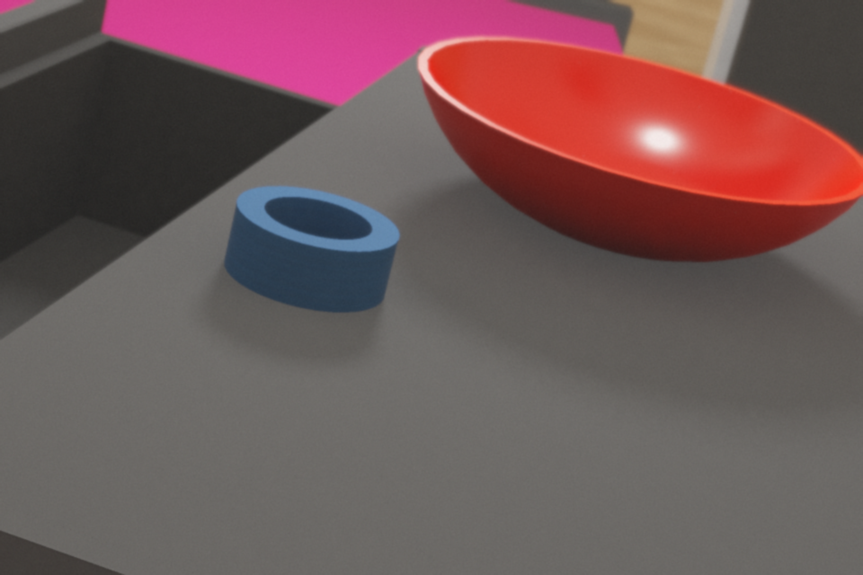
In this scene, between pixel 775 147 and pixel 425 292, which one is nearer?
pixel 425 292

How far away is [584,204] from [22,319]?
26.4 cm

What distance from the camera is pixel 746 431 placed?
57.4 centimetres

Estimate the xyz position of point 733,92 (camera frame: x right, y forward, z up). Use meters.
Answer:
(0.113, 0.775, 0.073)

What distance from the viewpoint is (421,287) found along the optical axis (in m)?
0.619

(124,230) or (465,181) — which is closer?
(465,181)

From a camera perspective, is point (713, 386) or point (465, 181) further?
point (465, 181)

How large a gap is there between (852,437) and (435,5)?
1.502 metres

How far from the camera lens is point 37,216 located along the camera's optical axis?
0.880m

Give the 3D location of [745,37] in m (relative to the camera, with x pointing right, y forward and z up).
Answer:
(0.506, 3.329, 0.403)

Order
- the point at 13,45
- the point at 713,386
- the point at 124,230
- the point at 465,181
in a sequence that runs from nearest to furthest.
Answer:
the point at 713,386
the point at 465,181
the point at 13,45
the point at 124,230

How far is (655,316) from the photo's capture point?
0.643 meters

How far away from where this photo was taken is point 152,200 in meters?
0.915

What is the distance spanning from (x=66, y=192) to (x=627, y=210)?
13.39 inches

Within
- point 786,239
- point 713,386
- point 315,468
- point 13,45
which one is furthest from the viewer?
point 13,45

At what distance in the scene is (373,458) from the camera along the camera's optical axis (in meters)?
0.503

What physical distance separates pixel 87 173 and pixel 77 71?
6.2 centimetres

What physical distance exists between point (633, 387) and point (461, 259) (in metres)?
0.089

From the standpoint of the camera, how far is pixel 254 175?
67.8cm

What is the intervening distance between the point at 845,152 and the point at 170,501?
1.161 feet

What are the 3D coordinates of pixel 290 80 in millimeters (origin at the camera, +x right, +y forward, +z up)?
(-115, 1684, 169)

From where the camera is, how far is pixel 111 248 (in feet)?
2.952

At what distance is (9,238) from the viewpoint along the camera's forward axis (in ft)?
2.814
